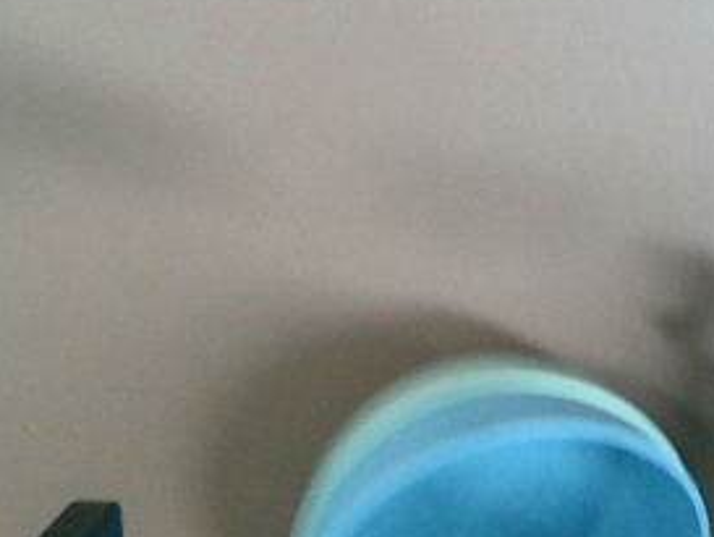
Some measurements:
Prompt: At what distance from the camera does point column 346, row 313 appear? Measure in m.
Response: 0.359

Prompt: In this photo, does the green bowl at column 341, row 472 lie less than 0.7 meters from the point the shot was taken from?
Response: Yep

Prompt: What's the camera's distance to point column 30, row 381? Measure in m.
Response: 0.363

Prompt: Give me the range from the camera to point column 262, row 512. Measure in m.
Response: 0.386

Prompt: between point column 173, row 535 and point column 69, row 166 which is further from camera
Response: point column 173, row 535

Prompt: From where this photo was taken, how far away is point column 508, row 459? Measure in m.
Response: 0.356

